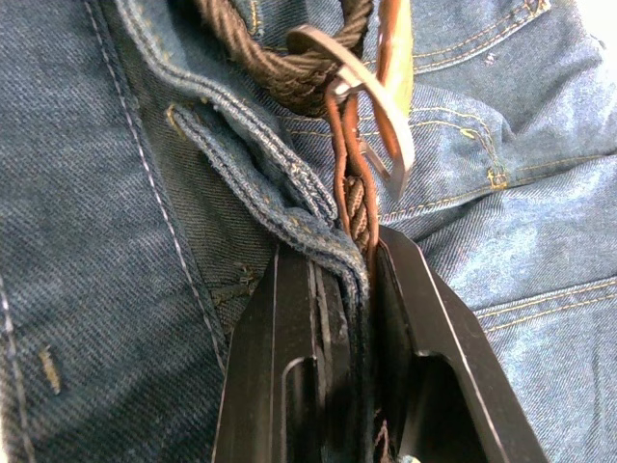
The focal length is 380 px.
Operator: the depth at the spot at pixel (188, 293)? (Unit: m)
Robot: 0.088 m
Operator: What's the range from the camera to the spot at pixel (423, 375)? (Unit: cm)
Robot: 5.9 cm
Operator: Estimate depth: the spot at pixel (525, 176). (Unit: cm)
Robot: 18.4 cm
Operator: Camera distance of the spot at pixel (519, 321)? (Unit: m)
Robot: 0.155 m
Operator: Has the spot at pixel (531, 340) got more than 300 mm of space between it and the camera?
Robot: Nope
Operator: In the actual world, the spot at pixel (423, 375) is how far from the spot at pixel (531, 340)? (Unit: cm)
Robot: 12.6 cm
